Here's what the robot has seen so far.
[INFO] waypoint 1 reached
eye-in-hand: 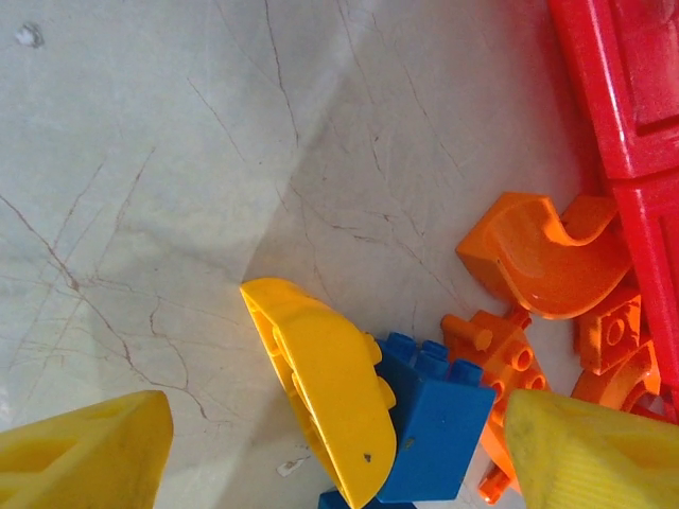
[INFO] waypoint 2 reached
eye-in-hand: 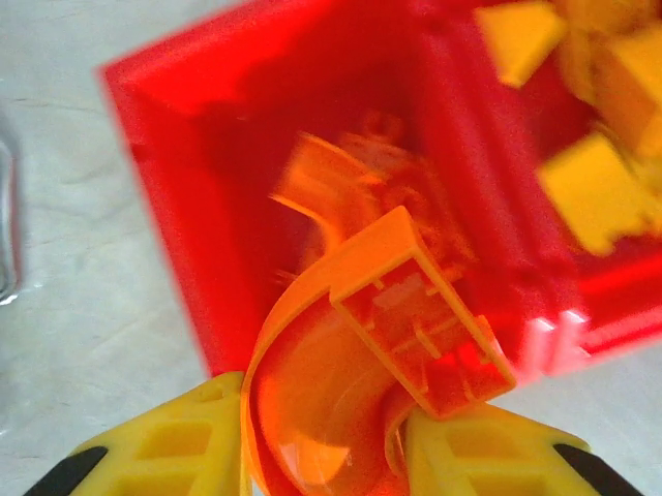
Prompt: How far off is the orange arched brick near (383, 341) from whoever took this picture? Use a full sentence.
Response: Looking through the camera, the orange arched brick near (383, 341) is about 0.063m away.

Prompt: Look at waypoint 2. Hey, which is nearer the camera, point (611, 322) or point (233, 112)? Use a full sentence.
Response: Looking at point (611, 322) and point (233, 112), the camera sits closer to point (611, 322).

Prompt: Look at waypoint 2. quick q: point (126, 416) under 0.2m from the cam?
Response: No.

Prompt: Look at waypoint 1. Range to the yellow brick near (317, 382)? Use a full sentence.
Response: The yellow brick near (317, 382) has a depth from the camera of 0.098m.

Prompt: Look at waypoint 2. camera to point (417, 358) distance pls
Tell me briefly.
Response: The depth at point (417, 358) is 0.066m.

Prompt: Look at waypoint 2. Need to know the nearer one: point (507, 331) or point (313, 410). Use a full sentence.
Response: Looking at point (507, 331) and point (313, 410), the camera sits closer to point (313, 410).

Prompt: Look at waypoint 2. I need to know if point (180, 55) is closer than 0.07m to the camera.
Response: No.

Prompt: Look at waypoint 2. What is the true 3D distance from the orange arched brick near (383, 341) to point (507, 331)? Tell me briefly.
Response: Straight-line distance, the orange arched brick near (383, 341) to point (507, 331): 0.108m.

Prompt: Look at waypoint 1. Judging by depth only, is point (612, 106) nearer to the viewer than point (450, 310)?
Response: Yes.

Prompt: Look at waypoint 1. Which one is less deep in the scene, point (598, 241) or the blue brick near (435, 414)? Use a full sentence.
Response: Weighing point (598, 241) against the blue brick near (435, 414) for camera distance, the nearer is the blue brick near (435, 414).

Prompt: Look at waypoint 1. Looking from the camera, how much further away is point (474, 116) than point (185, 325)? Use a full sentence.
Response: The additional distance from the camera to point (474, 116), beyond point (185, 325), is 0.031m.

